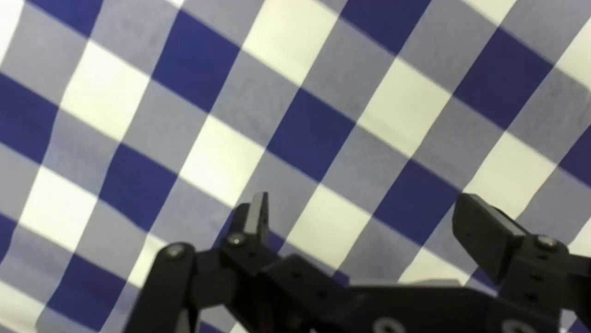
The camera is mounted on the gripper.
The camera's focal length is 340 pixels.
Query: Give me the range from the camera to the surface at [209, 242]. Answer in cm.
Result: Roughly 23.8 cm from the viewpoint.
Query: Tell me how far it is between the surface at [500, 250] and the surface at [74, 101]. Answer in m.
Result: It comes to 0.245 m.
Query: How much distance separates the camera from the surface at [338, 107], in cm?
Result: 20.9 cm.
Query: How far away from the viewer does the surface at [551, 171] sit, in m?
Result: Roughly 0.216 m from the viewpoint.
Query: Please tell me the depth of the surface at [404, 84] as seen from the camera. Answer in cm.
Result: That's 20.4 cm.
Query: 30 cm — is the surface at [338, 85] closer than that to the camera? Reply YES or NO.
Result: YES.
